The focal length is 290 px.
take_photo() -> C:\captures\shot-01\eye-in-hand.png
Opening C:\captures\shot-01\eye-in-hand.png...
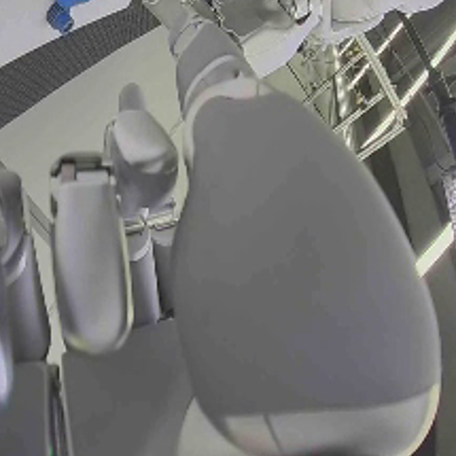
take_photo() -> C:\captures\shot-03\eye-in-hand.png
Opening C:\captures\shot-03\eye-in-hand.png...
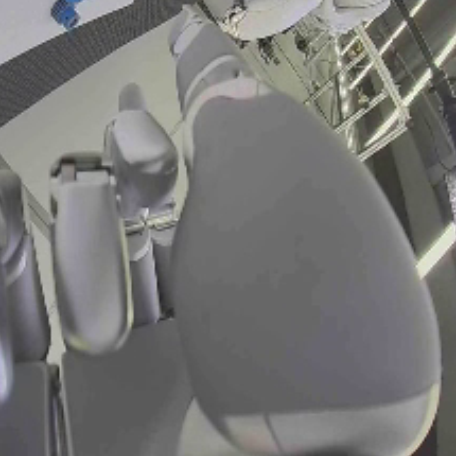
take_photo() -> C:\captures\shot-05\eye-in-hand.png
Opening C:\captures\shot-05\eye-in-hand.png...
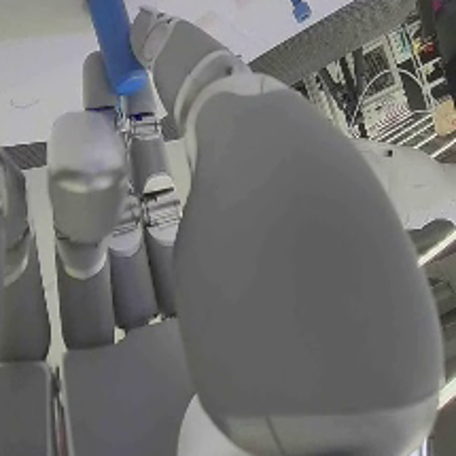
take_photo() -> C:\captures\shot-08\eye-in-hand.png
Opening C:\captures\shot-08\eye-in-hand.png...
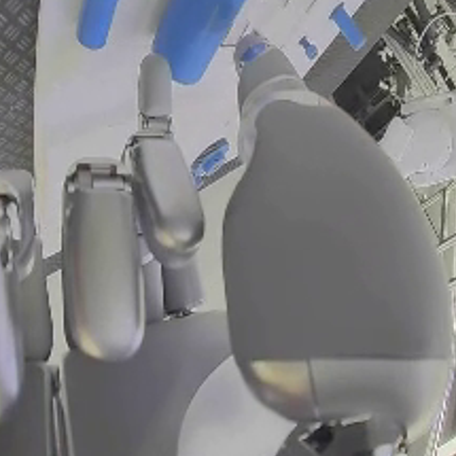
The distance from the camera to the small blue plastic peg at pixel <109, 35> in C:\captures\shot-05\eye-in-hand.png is 0.10 m.
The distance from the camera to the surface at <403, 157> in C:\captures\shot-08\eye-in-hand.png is 0.38 m.
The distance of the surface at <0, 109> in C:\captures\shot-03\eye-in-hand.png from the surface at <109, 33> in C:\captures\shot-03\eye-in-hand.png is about 0.20 m.
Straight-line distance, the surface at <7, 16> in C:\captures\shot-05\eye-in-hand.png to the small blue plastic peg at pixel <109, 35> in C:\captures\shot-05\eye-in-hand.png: 0.05 m.
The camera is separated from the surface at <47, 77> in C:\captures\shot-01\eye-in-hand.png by 0.29 m.
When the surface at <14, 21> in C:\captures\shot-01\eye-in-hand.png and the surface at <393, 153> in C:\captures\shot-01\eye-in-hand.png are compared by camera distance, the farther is the surface at <393, 153> in C:\captures\shot-01\eye-in-hand.png.
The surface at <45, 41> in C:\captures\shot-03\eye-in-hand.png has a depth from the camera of 0.22 m.
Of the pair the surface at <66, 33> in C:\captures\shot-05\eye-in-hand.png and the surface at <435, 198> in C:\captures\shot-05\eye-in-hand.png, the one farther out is the surface at <435, 198> in C:\captures\shot-05\eye-in-hand.png.
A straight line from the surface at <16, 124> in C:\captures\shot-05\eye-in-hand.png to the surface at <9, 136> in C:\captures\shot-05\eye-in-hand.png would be 0.03 m long.
